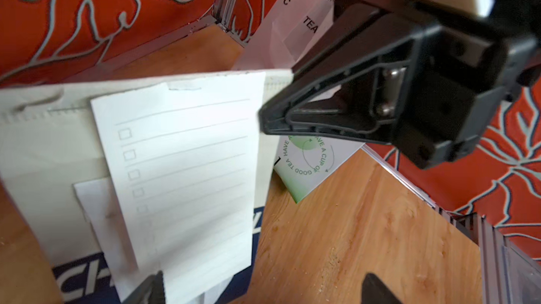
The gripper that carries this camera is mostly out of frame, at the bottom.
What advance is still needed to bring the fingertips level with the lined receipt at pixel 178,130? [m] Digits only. 0.047
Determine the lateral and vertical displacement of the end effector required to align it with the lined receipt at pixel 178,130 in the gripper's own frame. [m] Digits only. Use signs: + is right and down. (-0.039, -0.039)
